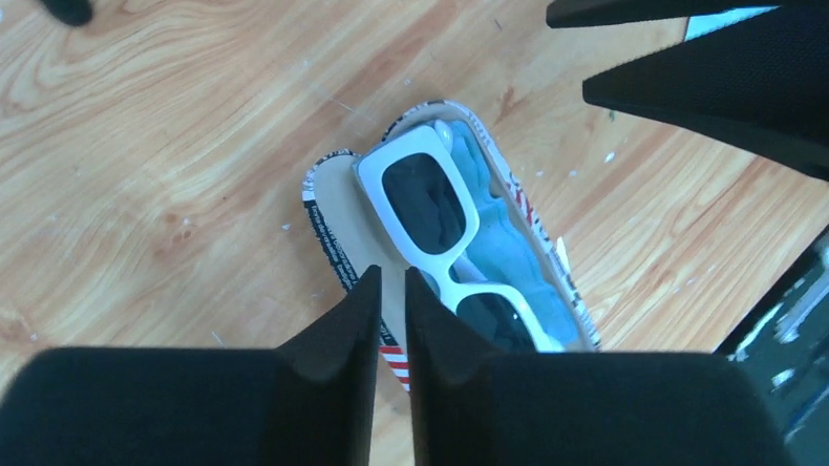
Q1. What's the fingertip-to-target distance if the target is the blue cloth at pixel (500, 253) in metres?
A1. 0.090

